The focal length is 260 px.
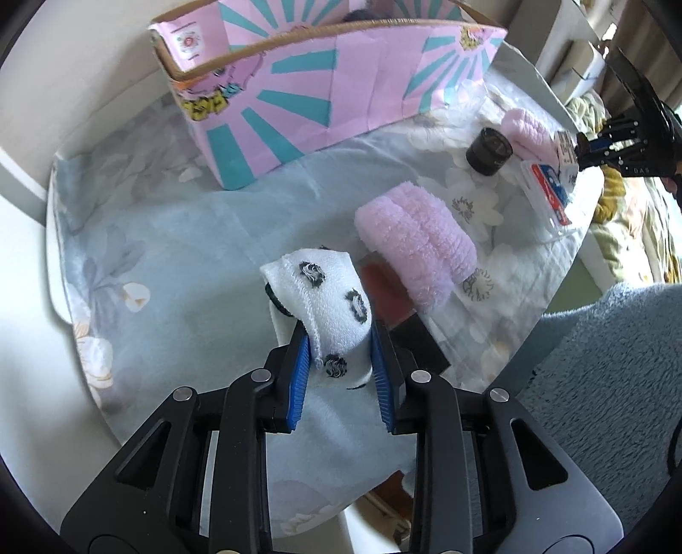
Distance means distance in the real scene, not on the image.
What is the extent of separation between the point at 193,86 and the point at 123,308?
6.14 inches

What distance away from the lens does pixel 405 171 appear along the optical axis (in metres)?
0.21

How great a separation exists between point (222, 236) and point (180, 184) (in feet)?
0.22

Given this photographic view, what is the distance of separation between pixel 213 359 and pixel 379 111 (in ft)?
0.77

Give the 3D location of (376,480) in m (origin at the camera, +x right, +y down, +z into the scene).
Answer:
(0.025, 0.140, 0.140)

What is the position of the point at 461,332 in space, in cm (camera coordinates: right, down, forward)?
(9.3, 4.2, 18.3)

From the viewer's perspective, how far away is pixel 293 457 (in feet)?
0.46

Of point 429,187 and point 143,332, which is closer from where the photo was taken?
point 143,332

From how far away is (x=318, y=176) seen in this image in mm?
200

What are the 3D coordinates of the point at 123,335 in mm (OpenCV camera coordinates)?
(-157, 42, 137)

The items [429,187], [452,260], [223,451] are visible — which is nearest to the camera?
[223,451]

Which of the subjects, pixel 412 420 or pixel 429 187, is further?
pixel 429 187

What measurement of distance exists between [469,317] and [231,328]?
0.17 m

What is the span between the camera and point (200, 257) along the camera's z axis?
0.17 meters

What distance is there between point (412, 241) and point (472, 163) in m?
0.14

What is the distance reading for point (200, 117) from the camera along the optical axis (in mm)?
107

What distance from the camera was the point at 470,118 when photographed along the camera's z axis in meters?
0.24

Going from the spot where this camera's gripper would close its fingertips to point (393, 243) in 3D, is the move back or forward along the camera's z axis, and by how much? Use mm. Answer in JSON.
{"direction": "forward", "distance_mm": 31}

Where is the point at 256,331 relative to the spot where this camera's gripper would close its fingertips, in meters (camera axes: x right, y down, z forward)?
(-0.054, -0.001, 0.029)

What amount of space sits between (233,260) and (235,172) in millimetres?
65

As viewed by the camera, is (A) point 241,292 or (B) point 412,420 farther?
(A) point 241,292

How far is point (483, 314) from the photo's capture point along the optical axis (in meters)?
0.19

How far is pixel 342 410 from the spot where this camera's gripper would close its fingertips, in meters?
0.06

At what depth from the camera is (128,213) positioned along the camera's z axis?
161 mm

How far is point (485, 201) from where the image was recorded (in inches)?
8.31

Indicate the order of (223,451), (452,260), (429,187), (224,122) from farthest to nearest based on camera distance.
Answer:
(429,187)
(452,260)
(224,122)
(223,451)

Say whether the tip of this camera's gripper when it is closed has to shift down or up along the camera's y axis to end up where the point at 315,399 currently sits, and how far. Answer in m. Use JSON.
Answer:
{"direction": "down", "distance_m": 0.043}
